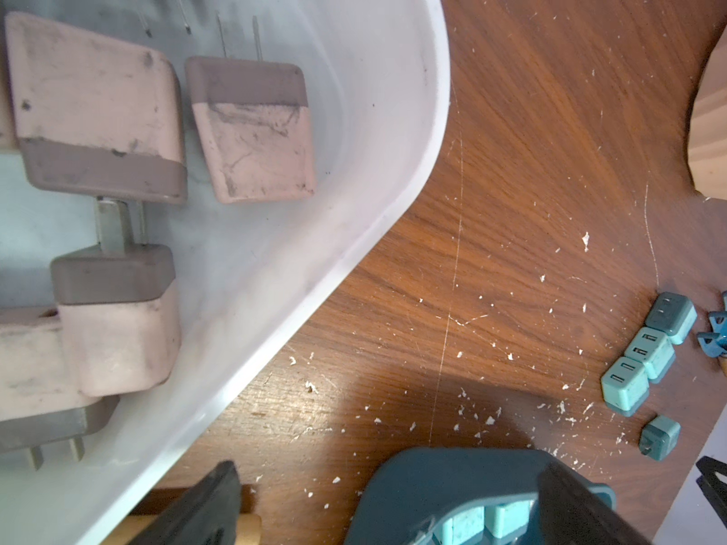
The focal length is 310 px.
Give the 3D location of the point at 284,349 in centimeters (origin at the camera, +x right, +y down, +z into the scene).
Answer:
(-4.4, 4.1, 17.3)

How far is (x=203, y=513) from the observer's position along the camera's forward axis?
0.242 feet

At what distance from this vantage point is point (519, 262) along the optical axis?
8.93 inches

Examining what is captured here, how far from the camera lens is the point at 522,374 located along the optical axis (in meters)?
0.26

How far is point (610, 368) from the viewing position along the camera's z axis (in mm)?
308

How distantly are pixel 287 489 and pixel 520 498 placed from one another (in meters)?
0.15

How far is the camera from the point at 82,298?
0.331 ft

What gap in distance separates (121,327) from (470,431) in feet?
0.82

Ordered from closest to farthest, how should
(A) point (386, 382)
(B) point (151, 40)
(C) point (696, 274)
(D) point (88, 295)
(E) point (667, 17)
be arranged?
(D) point (88, 295), (B) point (151, 40), (A) point (386, 382), (E) point (667, 17), (C) point (696, 274)

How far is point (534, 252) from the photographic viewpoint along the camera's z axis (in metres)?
0.23

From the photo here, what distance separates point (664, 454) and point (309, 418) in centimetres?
50.7

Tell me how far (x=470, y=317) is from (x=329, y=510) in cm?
16.2

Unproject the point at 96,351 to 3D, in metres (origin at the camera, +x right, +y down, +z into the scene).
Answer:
(-0.087, 0.025, 0.106)

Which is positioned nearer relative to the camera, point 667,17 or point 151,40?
point 151,40

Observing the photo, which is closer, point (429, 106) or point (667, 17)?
point (429, 106)

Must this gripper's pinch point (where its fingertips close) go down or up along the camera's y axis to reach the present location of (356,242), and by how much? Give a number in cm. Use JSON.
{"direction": "up", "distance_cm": 6.4}

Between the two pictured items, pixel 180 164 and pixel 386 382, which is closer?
pixel 180 164

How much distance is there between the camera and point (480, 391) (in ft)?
0.80

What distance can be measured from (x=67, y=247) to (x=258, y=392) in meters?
0.10

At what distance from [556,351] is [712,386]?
0.45 meters

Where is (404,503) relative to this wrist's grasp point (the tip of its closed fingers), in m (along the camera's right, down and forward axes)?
(0.018, 0.078, 0.087)

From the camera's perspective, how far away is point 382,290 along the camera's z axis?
189 millimetres

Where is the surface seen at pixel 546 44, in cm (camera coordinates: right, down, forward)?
(11.7, -13.6, 19.3)

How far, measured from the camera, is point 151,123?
109 millimetres

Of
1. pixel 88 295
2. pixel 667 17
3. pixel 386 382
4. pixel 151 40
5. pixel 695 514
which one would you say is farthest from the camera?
pixel 695 514

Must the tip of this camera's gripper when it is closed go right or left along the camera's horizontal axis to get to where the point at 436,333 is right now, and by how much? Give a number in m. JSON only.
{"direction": "right", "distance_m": 0.046}

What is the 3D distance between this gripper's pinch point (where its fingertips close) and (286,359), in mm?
97
